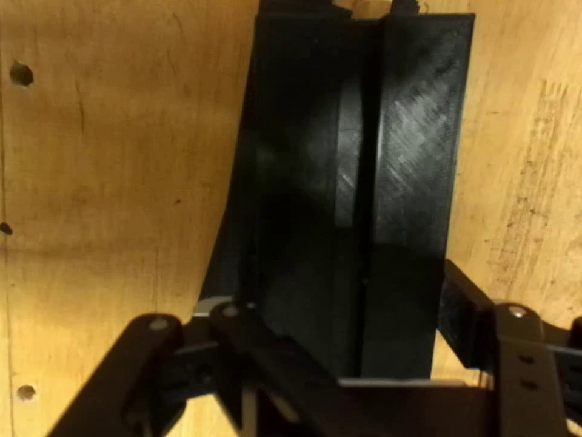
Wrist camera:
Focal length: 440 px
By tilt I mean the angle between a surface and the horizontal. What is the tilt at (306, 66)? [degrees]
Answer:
4
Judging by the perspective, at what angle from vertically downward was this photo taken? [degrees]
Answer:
17
